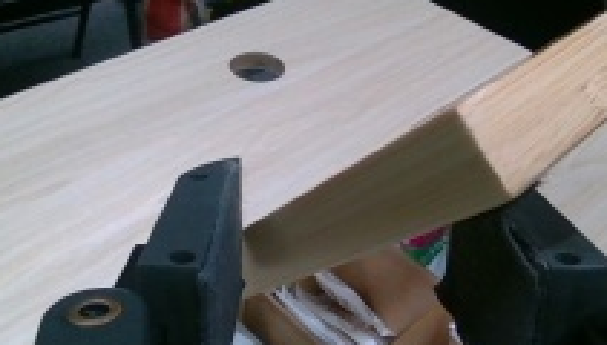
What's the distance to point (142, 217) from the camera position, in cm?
Depth: 40.9 centimeters.

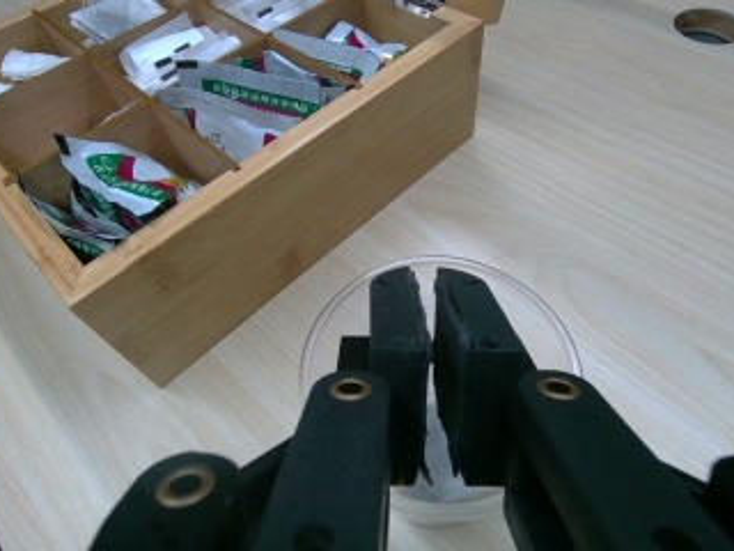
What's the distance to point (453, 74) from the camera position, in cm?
Depth: 25.9 centimeters.

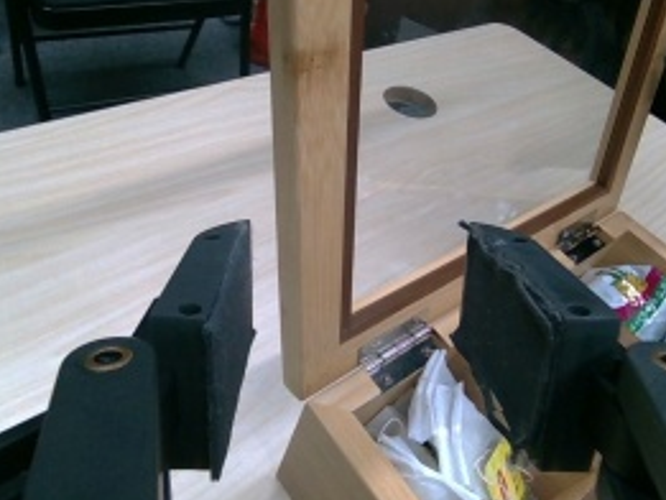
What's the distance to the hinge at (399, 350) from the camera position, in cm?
Depth: 22.2 centimeters.

